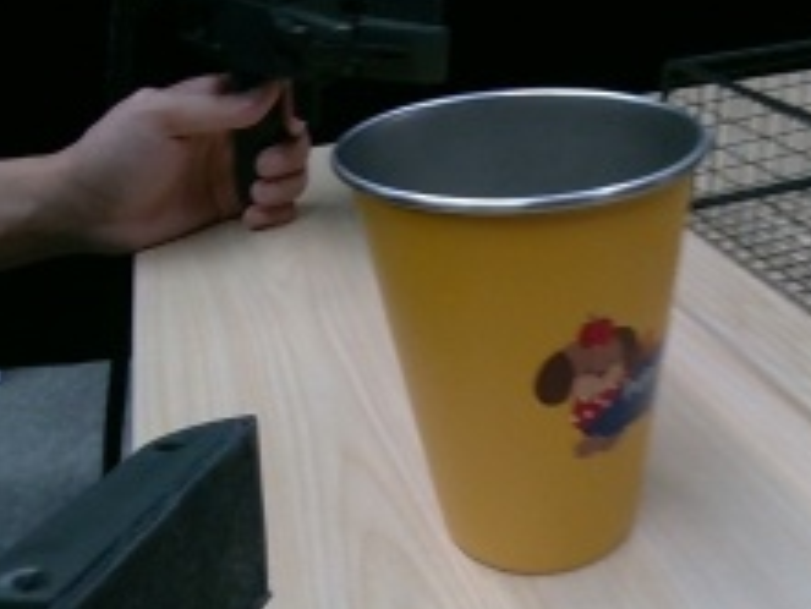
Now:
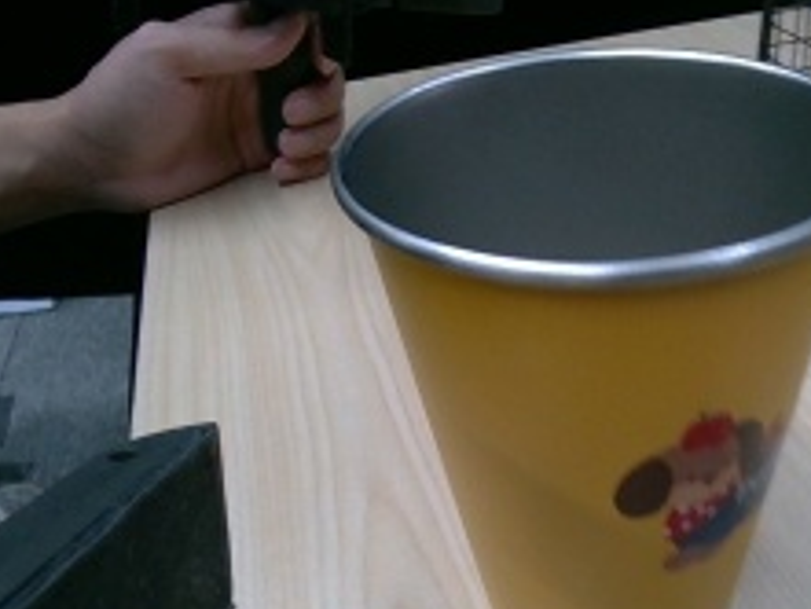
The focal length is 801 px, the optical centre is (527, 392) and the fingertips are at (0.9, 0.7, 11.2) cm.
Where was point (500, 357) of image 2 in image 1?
[452, 273]
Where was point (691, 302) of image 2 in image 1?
[580, 226]
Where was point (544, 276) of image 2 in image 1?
[481, 205]
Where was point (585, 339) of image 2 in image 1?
[509, 254]
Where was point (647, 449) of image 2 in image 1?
[554, 345]
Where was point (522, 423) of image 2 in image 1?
[467, 327]
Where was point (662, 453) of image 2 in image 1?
[565, 348]
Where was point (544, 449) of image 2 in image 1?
[483, 347]
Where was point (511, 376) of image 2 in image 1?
[460, 288]
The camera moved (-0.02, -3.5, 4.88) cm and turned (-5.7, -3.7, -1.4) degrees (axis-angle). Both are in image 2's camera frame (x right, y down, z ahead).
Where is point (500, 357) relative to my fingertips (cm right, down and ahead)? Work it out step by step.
Same point in image 1: (452, 273)
Lens distortion: small
With the camera's turn undone = (452, 273) rotated by (5.7, 3.7, 1.4) degrees = (507, 189)
Parallax in y = 189 - 357 = -168 px
Pixels from centre = 189 - 392 = -203 px
Depth = (focal length × move down - pixels from centre × move ahead) / parallax = (801 × (-3.5) - (-203) × 4.88) / (-168) = (-2803.5 - (-990.64)) / (-168) = -1812.86 / (-168) = 10.8 cm
Right of the camera = (x - centre x) × depth / focal length = (500 - 527) × 10.8 / 801 = -0.4 cm
Down from the camera = (y - centre y) × depth / focal length = (357 - 392) × 10.8 / 801 = -0.5 cm
From the fingertips = (right, down, depth) - fingertips = (-0.4, -0.5, 10.8) - (0.9, 0.7, 11.2) = (-1.3, -1.2, -0.4) cm
If I closed now, would that point be between the fingertips? maybe
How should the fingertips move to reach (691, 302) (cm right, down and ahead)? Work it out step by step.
Same point in image 1: (580, 226)
Lens distortion: small
With the camera's turn undone = (580, 226) rotated by (5.7, 3.7, 1.4) degrees = (640, 141)
Parallax in y = 141 - 302 = -161 px
Pixels from centre = 141 - 392 = -251 px
Depth = (focal length × move down - pixels from centre × move ahead) / parallax = (801 × (-3.5) - (-251) × 4.88) / (-161) = (-2803.5 - (-1224.88)) / (-161) = -1578.62 / (-161) = 9.8 cm
Right of the camera = (x - centre x) × depth / focal length = (691 - 527) × 9.8 / 801 = 2.0 cm
Down from the camera = (y - centre y) × depth / focal length = (302 - 392) × 9.8 / 801 = -1.1 cm
From the fingertips = (right, down, depth) - fingertips = (2.0, -1.1, 9.8) - (0.9, 0.7, 11.2) = (1.1, -1.8, -1.4) cm
If I closed now, would that point be between the fingertips? no
